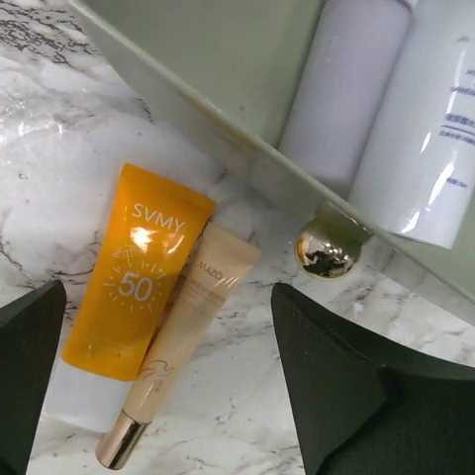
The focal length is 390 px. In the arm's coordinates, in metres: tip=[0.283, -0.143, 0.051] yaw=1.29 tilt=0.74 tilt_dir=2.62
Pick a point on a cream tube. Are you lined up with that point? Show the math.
Cream tube: pixel (225, 259)
Going straight down, the gripper lands at: (159, 277)
Error right in the picture: about 0.030 m
Error up in the picture: about 0.007 m
Picture right, in the arm's axes = (cos(yaw), sin(yaw)) = (cos(1.29), sin(1.29)) = (0.277, 0.961)
Picture up, in the arm's axes = (-sin(yaw), cos(yaw)) = (-0.961, 0.277)
Move = error right * picture right + error up * picture up = 0.030 * (0.277, 0.961) + 0.007 * (-0.961, 0.277) = (0.002, 0.031) m
New position = tip + move = (0.283, -0.143) + (0.002, 0.031) = (0.285, -0.112) m
Length of the move = sqrt(0.002^2 + 0.031^2) = 0.031 m
Lined up (within 0.02 m)? 0.031 >= 0.02, so no
